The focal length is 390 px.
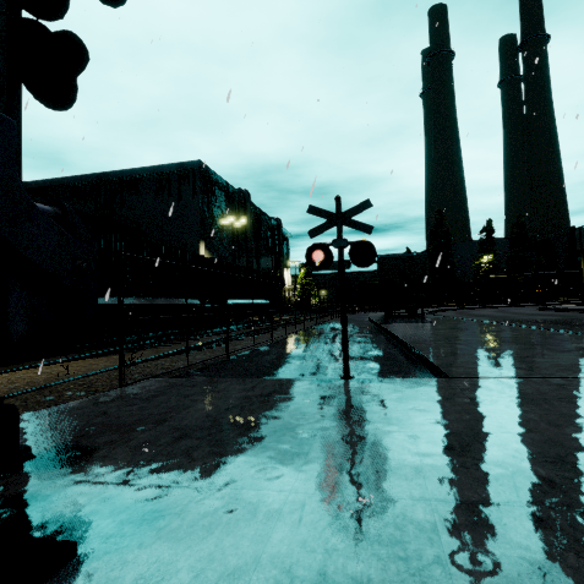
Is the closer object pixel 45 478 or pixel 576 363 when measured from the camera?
pixel 45 478

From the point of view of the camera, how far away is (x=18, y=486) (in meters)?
2.68

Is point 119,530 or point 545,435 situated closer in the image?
point 119,530

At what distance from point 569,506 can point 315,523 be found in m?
1.39

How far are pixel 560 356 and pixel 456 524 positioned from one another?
6692 millimetres

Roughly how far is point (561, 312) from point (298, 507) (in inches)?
1459

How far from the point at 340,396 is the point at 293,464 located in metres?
2.15

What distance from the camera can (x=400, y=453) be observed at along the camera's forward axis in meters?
2.99

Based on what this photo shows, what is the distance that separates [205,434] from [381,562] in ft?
7.35

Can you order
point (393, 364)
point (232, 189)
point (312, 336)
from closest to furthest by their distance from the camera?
1. point (393, 364)
2. point (312, 336)
3. point (232, 189)

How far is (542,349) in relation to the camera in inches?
330

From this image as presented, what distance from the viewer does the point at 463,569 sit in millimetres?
1686

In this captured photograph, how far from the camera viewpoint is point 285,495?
2.41 m

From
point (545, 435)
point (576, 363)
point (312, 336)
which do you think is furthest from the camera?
point (312, 336)

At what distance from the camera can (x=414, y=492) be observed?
237 centimetres

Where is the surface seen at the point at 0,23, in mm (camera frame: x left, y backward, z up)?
(2437, -3231, 2242)

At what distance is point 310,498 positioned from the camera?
2349mm

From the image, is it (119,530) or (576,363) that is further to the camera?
(576,363)

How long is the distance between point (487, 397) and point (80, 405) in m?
4.96

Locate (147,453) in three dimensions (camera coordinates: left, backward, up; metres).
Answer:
(1.17, -3.21, -1.31)

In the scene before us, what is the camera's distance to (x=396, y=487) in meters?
2.44

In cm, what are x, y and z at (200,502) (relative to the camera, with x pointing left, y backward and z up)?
(55, -236, -125)

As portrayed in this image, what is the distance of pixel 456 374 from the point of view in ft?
19.7
